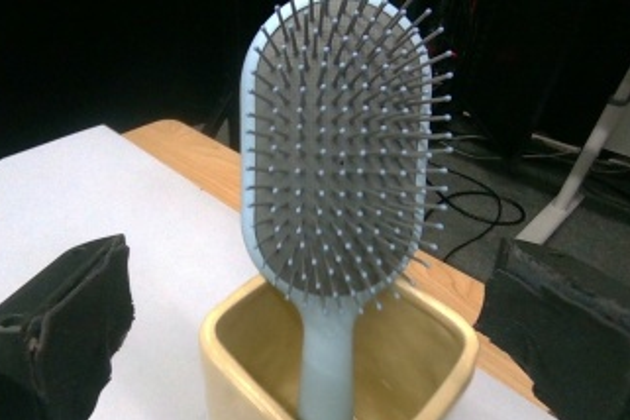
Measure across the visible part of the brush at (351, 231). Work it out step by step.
Actual size ≈ 6.5 cm
Opposite edges: (242, 231), (420, 231)
Size in pixels = 420 - 242 = 178 px
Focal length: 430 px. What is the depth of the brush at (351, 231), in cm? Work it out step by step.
Distance = focal length × actual size / size in pixels = 430 × 6.5 / 178 = 15.7 cm
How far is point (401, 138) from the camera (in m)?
0.14
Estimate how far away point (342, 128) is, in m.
0.14
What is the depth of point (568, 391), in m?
0.07
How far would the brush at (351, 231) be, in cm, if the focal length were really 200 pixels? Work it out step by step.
Distance = focal length × actual size / size in pixels = 200 × 6.5 / 178 = 7.3 cm
